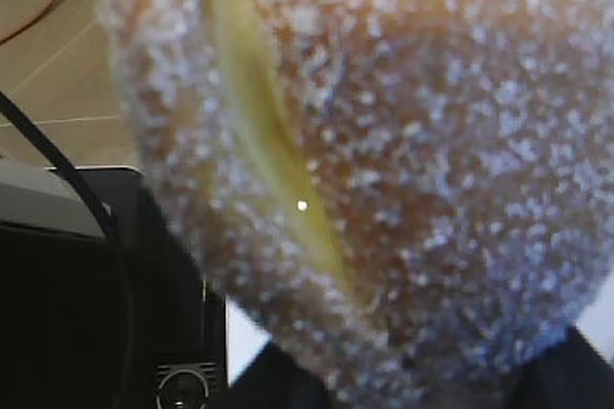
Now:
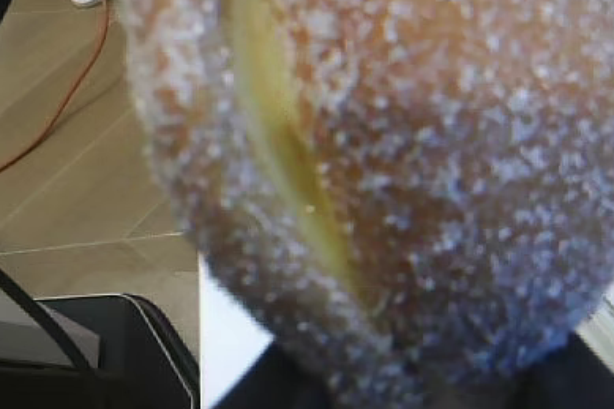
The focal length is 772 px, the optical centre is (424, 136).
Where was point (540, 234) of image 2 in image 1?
moved
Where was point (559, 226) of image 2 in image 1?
moved
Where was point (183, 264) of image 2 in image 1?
hidden
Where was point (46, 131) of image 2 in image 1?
[53, 1]
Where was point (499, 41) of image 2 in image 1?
moved
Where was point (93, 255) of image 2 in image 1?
[104, 128]
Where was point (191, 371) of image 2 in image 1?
hidden
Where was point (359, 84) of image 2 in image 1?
moved
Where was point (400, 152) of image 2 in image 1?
moved
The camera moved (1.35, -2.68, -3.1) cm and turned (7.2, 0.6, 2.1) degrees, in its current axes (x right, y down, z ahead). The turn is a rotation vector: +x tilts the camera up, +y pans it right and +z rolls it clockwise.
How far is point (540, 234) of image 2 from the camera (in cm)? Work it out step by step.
Match in image 1: it moved, so can't triangulate
Estimated depth ≈ 8.1 cm
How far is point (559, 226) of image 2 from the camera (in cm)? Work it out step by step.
Match in image 1: it moved, so can't triangulate
Estimated depth ≈ 8.2 cm
